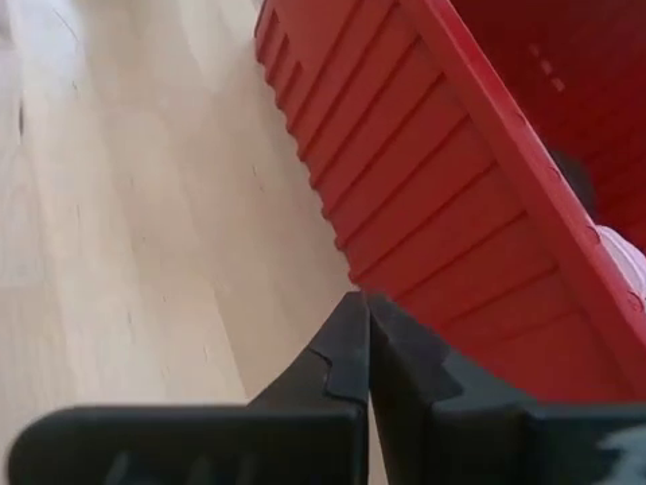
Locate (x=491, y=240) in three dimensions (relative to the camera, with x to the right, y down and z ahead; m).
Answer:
(0.091, -0.001, 0.233)

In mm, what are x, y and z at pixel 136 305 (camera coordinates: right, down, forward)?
(-119, 40, 281)

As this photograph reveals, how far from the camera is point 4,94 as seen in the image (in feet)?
1.005

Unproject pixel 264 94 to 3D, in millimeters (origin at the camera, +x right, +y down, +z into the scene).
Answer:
(-57, -144, 427)

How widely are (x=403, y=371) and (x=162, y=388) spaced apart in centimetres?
23.5

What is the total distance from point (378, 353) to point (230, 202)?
283mm

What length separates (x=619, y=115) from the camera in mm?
525

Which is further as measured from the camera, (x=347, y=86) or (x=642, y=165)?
(x=642, y=165)

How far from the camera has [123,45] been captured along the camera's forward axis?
37.8 centimetres

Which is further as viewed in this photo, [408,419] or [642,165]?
[642,165]

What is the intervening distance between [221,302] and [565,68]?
1.782 ft

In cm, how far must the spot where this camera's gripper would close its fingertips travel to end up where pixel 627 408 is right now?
7.5

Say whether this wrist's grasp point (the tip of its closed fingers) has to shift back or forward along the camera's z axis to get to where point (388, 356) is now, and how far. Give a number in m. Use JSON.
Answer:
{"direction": "back", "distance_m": 0.030}

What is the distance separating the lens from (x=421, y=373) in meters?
0.065

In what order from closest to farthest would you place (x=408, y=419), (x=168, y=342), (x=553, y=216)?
1. (x=408, y=419)
2. (x=553, y=216)
3. (x=168, y=342)

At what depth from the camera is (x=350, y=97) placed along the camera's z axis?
0.322 metres

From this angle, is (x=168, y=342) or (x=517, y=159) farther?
(x=168, y=342)

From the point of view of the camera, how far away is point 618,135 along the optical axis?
0.530 m

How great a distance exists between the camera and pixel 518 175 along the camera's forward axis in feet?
0.655

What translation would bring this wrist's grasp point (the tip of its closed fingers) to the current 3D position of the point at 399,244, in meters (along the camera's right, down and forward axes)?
(0.040, -0.017, 0.193)

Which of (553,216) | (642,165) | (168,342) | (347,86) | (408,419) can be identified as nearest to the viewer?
(408,419)

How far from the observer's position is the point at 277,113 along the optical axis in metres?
0.422

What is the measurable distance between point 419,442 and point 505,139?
17.4 centimetres

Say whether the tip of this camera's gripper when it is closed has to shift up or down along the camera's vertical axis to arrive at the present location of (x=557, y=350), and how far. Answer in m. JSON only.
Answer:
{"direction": "down", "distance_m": 0.035}

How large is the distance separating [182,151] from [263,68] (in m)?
0.150

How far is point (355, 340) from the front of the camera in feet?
0.250

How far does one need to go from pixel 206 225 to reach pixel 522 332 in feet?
0.744
